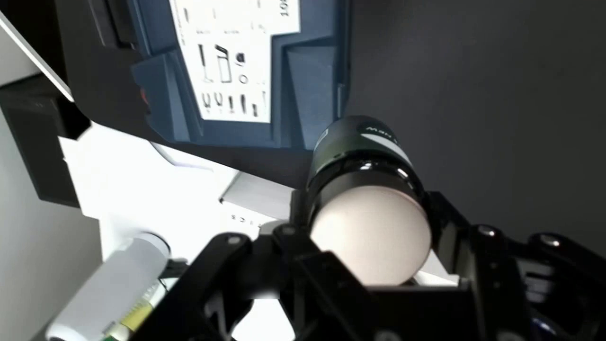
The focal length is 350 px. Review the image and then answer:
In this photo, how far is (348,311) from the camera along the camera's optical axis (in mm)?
77

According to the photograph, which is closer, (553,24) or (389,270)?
(389,270)

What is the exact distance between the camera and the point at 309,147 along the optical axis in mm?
462

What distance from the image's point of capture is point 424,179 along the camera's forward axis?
552mm

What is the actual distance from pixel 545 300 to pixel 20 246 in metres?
1.589

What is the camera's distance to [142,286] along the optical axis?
0.720 m

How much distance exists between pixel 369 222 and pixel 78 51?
0.597 meters

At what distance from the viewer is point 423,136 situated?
51.5 centimetres

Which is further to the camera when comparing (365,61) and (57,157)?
(57,157)

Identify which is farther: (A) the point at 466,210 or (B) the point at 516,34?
(A) the point at 466,210

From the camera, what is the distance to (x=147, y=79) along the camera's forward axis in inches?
17.93

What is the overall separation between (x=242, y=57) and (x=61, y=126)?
88.3 centimetres

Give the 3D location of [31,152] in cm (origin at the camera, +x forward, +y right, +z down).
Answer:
(110.6, -86.8, -6.2)

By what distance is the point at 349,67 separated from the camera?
1.498 feet

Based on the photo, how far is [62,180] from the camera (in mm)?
1148

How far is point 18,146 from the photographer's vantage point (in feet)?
3.620

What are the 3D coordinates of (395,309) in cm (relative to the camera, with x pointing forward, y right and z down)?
(8.8, 2.3, 3.5)

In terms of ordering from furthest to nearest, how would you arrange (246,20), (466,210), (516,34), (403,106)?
(466,210) → (403,106) → (516,34) → (246,20)

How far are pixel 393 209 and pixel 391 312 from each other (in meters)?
0.069

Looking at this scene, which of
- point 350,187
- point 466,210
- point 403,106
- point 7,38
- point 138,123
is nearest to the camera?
point 350,187

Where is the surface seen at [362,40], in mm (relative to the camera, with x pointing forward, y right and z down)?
(461, 76, -175)

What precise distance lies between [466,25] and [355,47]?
0.450 feet

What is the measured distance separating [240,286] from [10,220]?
4.762ft
